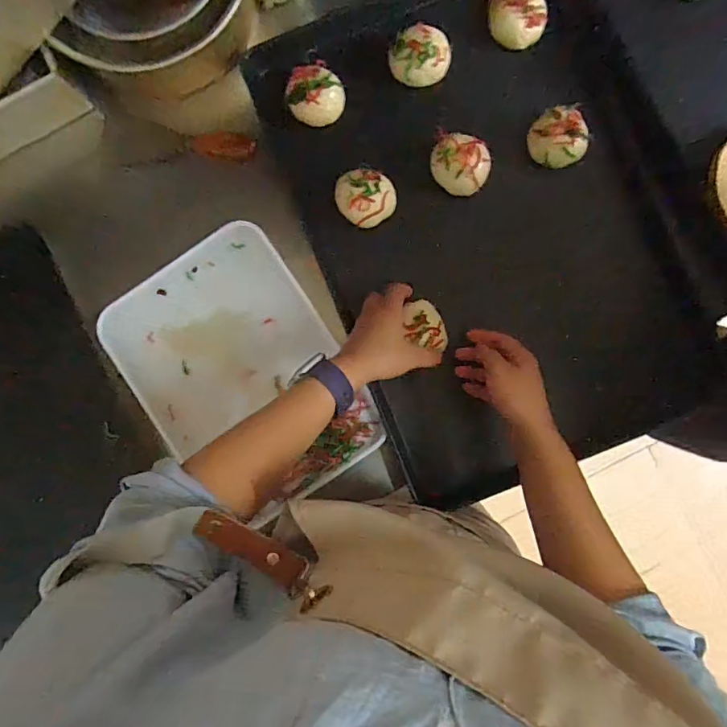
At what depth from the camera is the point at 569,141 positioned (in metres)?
0.559

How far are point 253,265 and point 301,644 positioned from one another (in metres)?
0.460

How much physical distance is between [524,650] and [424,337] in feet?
1.229

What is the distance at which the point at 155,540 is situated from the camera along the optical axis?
287mm

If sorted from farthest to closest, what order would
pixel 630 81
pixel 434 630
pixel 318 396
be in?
pixel 630 81 → pixel 318 396 → pixel 434 630

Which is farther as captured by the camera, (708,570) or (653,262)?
(708,570)

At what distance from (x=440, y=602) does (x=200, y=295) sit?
1.568ft

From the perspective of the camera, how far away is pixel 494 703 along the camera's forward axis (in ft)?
0.648

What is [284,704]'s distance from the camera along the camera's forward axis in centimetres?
18.5

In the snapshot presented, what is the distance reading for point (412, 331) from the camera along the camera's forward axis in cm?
55.4

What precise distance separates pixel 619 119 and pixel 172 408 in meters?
0.648

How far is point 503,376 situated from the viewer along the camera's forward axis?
0.485 metres

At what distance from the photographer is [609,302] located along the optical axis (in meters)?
0.656

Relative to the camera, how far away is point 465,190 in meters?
0.578

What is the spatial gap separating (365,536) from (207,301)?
408mm

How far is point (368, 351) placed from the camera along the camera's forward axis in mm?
488

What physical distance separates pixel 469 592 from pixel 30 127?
0.650 m

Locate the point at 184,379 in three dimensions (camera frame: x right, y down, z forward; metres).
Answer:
(-0.221, 0.020, 0.602)

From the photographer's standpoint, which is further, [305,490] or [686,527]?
[686,527]

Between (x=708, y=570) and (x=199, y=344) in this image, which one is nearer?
(x=199, y=344)

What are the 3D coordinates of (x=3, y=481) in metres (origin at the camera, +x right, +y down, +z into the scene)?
(-0.507, 0.166, 0.688)

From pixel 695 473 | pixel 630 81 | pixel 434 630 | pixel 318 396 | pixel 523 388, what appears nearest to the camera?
pixel 434 630

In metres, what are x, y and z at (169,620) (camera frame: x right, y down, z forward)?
(-0.101, 0.134, 0.254)
